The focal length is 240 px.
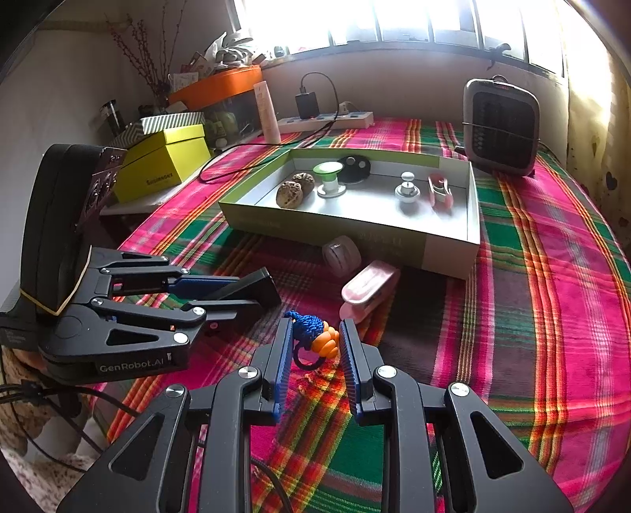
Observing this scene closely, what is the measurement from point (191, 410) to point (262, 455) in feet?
0.232

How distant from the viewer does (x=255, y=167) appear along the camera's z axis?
38.8 centimetres

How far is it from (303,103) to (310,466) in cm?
62.9

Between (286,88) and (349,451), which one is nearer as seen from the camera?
(349,451)

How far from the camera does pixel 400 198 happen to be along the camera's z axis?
225 millimetres

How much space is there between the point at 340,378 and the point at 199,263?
179 mm

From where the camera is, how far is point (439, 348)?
0.416ft

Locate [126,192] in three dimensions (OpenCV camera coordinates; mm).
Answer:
(-494, -190, 477)

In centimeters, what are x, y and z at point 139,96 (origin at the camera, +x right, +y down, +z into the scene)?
(-82.4, -79.1, 70.7)

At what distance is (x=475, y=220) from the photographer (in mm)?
151

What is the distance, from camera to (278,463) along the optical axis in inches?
3.82

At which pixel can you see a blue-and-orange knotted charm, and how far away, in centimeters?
(320, 339), 11.3 centimeters

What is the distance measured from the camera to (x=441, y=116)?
482mm

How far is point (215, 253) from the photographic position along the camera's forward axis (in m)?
0.236

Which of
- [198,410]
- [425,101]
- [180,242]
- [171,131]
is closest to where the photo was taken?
[198,410]

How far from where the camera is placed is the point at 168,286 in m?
0.147

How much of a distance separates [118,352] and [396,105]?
2.322 ft

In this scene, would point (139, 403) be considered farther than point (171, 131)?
No
